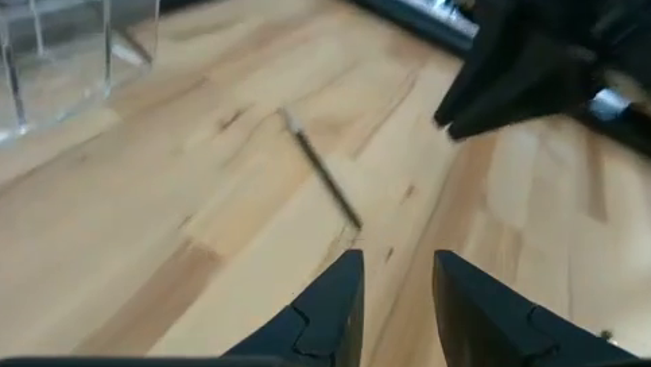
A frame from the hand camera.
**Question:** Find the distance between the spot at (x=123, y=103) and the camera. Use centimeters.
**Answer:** 34.1 centimeters

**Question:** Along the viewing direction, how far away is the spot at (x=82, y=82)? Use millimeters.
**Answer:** 344 millimeters

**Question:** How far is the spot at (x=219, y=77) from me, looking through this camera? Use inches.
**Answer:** 15.8 inches

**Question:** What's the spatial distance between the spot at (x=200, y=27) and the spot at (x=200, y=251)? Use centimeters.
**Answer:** 28.0 centimeters

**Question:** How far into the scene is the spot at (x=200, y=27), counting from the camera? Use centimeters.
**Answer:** 45.5 centimeters

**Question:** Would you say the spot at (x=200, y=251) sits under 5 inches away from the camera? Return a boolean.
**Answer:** false

